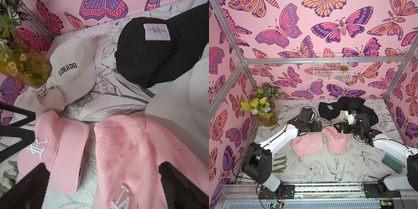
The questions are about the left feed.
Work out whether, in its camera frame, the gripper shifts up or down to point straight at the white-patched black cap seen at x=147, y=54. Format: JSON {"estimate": "up"}
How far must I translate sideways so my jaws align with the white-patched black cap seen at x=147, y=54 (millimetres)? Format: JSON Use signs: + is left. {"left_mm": -84}
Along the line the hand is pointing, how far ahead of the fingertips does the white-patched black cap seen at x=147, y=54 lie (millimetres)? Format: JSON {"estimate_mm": 186}
